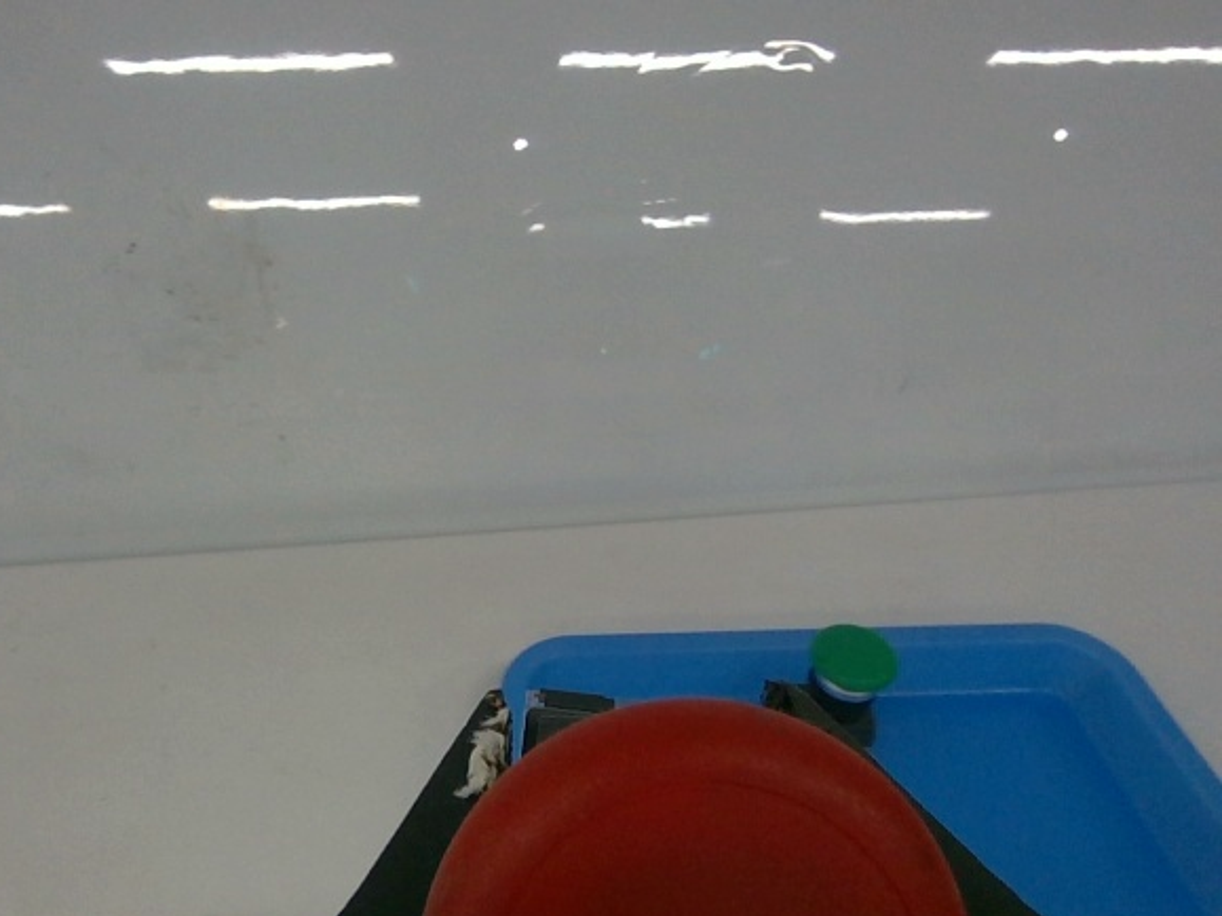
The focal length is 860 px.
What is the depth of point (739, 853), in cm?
6.3
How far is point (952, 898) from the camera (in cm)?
6.7
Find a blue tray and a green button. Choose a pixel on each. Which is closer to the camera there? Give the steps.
Blue tray: at (1037, 743), depth ≈ 43.6 cm
Green button: at (853, 659), depth ≈ 38.0 cm
Depths: 38.0 < 43.6
Closer: green button
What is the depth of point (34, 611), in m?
0.51
